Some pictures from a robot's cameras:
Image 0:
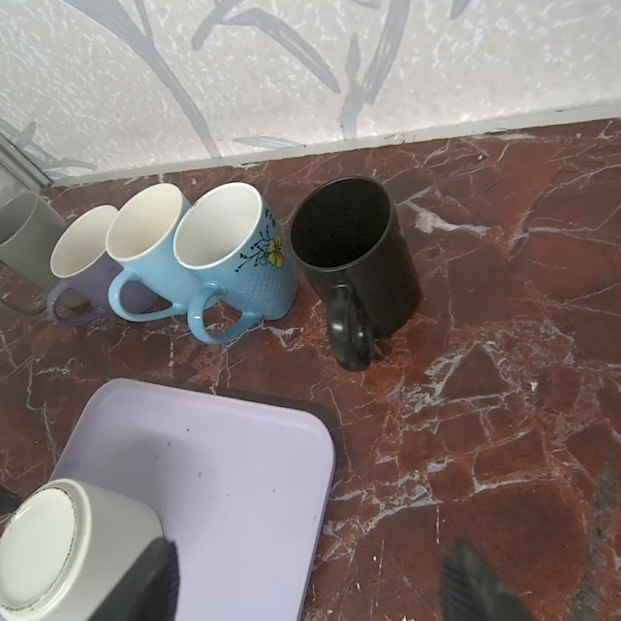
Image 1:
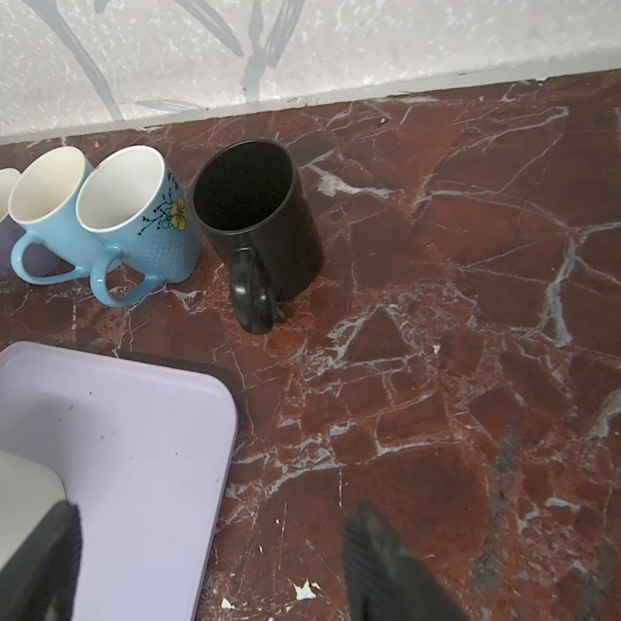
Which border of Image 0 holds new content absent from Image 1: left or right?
Left
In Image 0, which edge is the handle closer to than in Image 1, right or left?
Right
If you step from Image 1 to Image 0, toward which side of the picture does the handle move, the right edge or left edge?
Right edge
